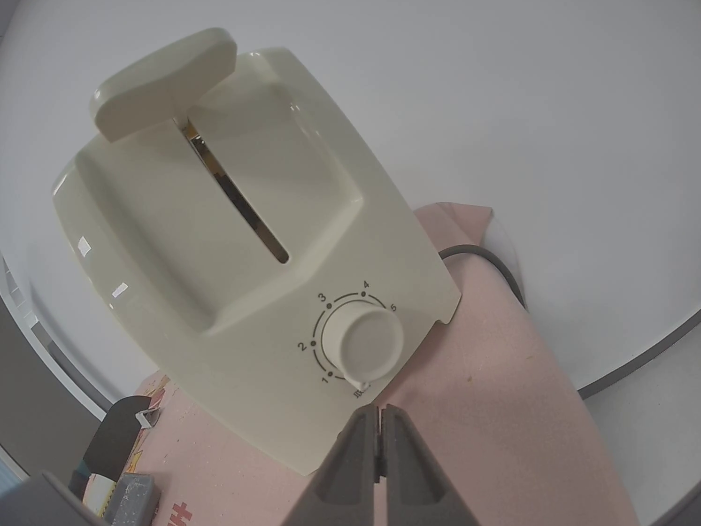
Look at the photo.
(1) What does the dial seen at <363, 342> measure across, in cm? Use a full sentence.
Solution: To grasp the dial seen at <363, 342>, the gripper must open about 2.8 cm.
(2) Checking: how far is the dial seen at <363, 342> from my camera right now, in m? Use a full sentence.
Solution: The range from the camera to the dial seen at <363, 342> is 0.085 m.
